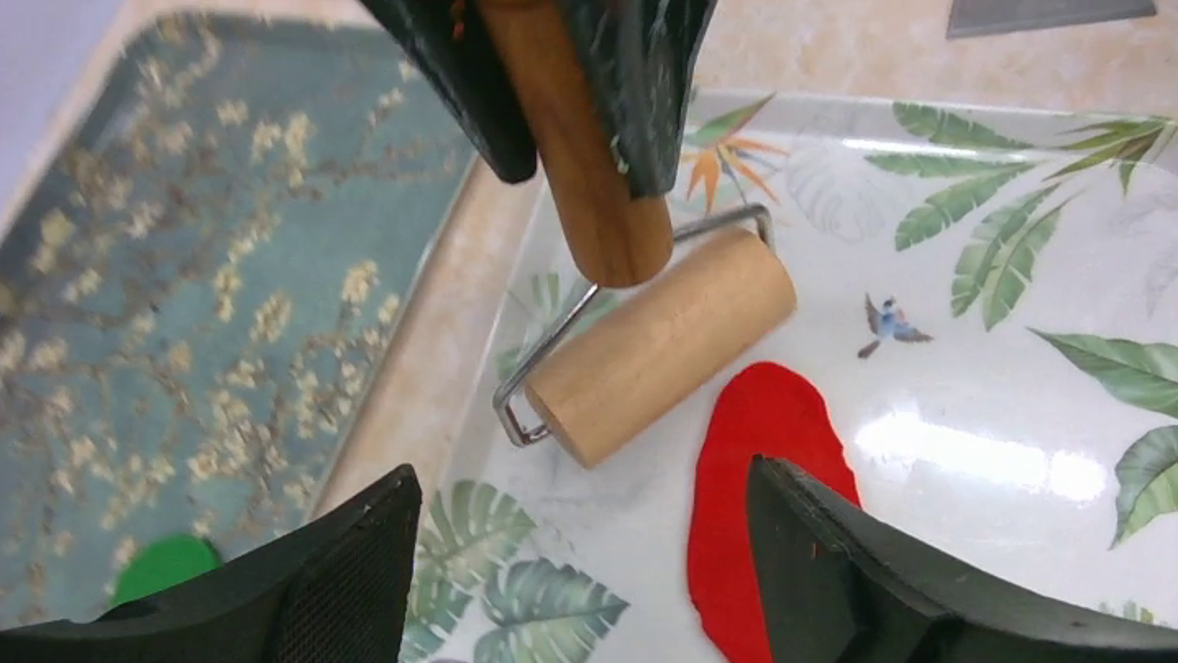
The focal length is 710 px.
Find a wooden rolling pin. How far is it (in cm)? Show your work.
Position in the image: (632, 365)
Edge pixels: (549, 427), (776, 257)
Size in pixels = √((776 − 549)² + (427 − 257)²) = 284 px
Real size ≈ 9.4 cm
Distance = focal length × real size / size in pixels = 710 × 9.4 / 284 = 23.5 cm
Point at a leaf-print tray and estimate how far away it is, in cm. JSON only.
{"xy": [1029, 250], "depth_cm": 30.8}
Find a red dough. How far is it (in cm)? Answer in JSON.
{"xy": [768, 414], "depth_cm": 30.7}
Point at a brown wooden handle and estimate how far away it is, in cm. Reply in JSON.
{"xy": [619, 233], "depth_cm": 18.1}
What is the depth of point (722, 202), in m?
0.352
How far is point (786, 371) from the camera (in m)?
0.311
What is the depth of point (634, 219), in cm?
17.7
